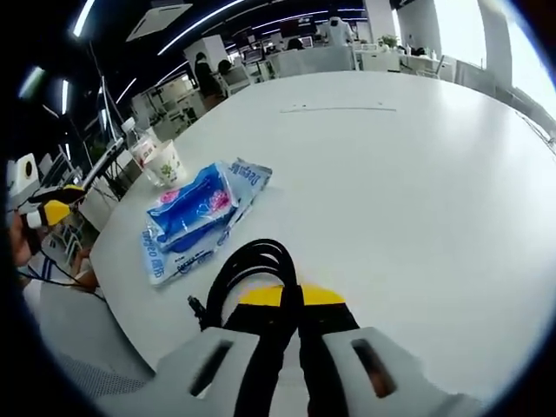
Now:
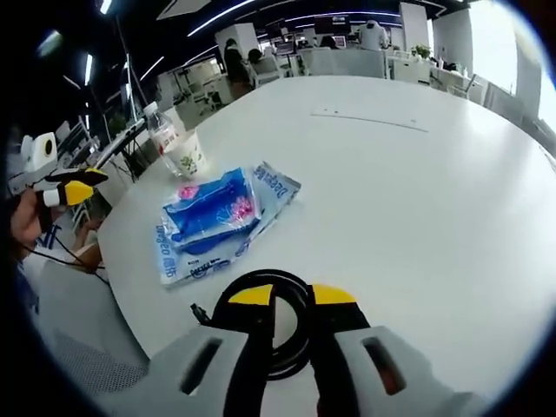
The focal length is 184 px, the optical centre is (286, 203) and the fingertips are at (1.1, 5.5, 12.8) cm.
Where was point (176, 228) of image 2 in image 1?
[161, 230]
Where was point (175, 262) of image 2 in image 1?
[162, 263]
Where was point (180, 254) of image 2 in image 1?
[166, 254]
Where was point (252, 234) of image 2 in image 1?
[231, 221]
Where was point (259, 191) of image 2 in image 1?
[235, 183]
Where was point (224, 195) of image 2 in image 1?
[202, 190]
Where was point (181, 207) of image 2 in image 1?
[163, 209]
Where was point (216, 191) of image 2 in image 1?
[194, 188]
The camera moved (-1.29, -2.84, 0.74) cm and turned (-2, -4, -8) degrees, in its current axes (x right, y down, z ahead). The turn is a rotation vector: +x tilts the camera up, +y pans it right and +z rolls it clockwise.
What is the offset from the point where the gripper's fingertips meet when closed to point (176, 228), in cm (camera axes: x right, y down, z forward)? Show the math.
Match in image 1: (161, 230)
Lens distortion: too large to triangulate
Depth by eye ≈ 21.7 cm
Right of the camera ≈ -15.0 cm
Down from the camera ≈ 3.4 cm
From the fingertips = (right, down, depth) − fingertips = (-15.0, 3.4, 21.7) − (1.1, 5.5, 12.8) = (-16.1, -2.1, 8.9) cm
Between the fingers? no
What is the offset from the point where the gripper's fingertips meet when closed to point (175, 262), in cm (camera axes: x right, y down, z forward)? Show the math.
Match in image 1: (162, 263)
Lens distortion: too large to triangulate
Depth by eye ≈ 19.6 cm
Right of the camera ≈ -14.3 cm
Down from the camera ≈ 7.6 cm
From the fingertips = (right, down, depth) − fingertips = (-14.3, 7.6, 19.6) − (1.1, 5.5, 12.8) = (-15.4, 2.1, 6.8) cm
Between the fingers? no
